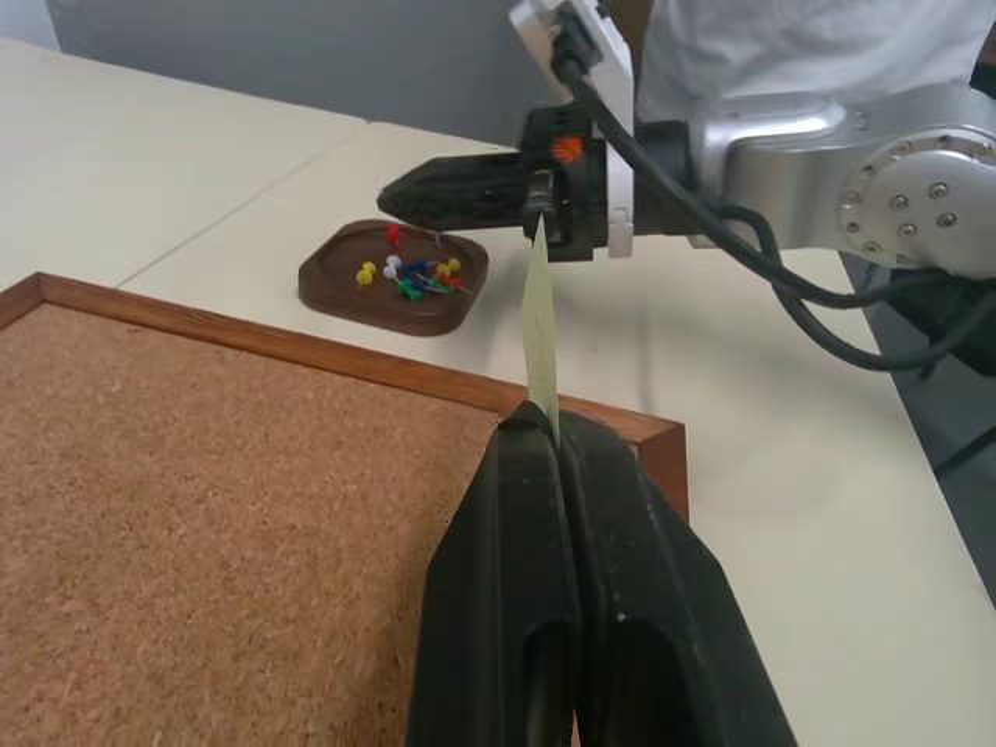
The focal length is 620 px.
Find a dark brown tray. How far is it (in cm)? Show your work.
Position in the image: (327, 279)
Opposite edges: (308, 258), (477, 295)
Size in pixels = sqrt((477 - 308)^2 + (295 - 258)^2) = 173 px
True size ≈ 9.1 cm
Distance from the camera = focal length * true size / size in pixels = 620 * 9.1 / 173 = 32.6 cm
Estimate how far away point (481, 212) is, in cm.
26.7
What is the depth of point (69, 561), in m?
0.170
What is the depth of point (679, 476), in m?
0.228
